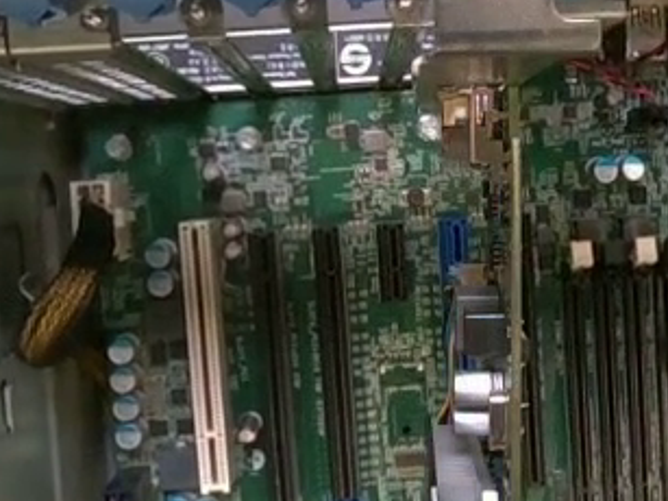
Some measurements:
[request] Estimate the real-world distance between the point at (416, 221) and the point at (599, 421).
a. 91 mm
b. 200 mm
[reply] a.
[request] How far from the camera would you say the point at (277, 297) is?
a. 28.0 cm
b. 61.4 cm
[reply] a.
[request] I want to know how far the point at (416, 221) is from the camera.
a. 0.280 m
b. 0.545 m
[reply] a.
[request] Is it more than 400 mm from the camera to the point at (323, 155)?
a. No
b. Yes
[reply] a.
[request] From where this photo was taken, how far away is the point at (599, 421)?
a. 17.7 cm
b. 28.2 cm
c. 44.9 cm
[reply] b.
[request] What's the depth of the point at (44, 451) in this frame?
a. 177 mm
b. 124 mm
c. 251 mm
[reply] c.
